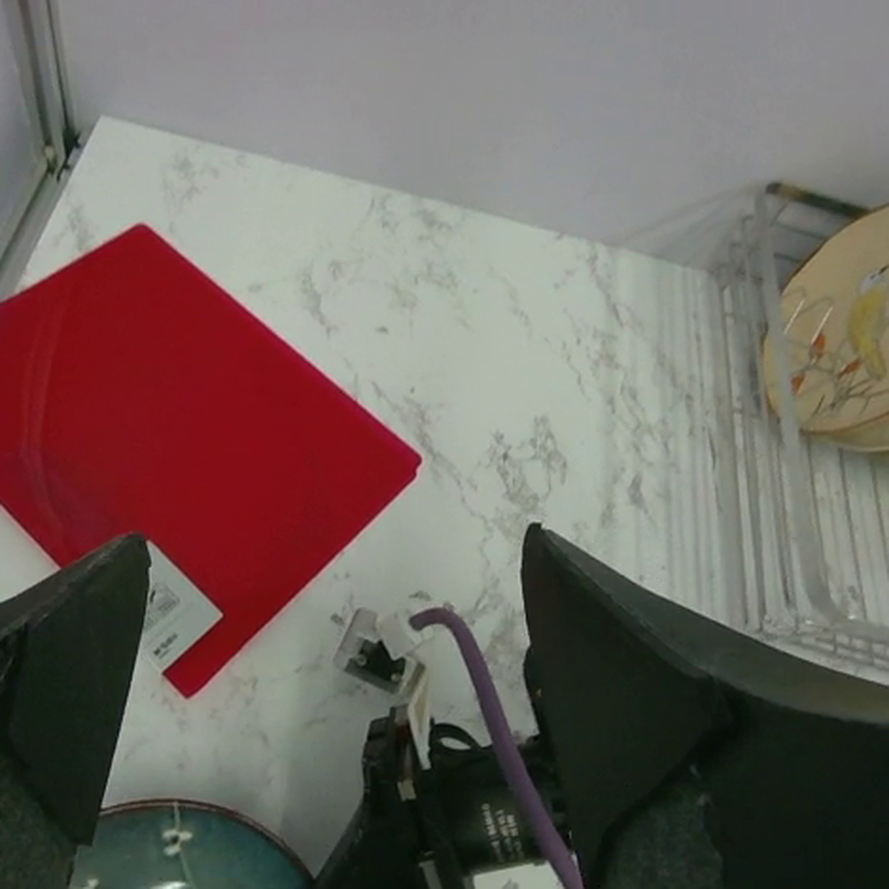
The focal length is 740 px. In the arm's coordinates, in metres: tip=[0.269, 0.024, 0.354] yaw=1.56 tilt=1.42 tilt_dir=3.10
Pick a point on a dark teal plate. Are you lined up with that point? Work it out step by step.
Dark teal plate: at (159, 852)
Going straight down, the gripper lands at: (237, 777)
Error right in the picture ≈ -0.040 m
Error up in the picture ≈ -0.042 m
Picture right, in the arm's axes = (cos(yaw), sin(yaw)) = (cos(1.56), sin(1.56)) = (0.011, 1.000)
Picture up, in the arm's axes = (-sin(yaw), cos(yaw)) = (-1.000, 0.011)
Move = error right × picture right + error up × picture up = -0.040 × (0.011, 1.000) + (-0.042) × (-1.000, 0.011) = (0.042, -0.040) m
Goal = tip + move = (0.269, 0.024) + (0.042, -0.040) = (0.311, -0.016) m
Distance to move = √(0.042² + (-0.040)²) = 0.058 m
Lined up (within 0.02 m)? 0.058 ≥ 0.02, so no
